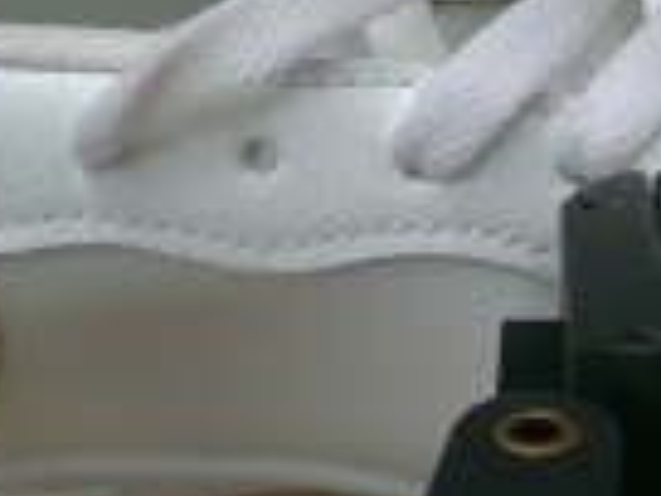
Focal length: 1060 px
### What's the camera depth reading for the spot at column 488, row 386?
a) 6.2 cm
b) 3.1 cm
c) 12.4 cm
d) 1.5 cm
c) 12.4 cm

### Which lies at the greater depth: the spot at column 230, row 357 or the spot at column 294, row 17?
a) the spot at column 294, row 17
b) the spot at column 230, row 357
b) the spot at column 230, row 357

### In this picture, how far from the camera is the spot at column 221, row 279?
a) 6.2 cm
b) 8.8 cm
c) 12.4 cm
c) 12.4 cm

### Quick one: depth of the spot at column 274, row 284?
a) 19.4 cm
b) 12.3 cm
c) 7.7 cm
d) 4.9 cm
b) 12.3 cm

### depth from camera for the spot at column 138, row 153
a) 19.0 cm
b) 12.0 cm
b) 12.0 cm

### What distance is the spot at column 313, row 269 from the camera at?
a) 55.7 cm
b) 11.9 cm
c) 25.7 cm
b) 11.9 cm

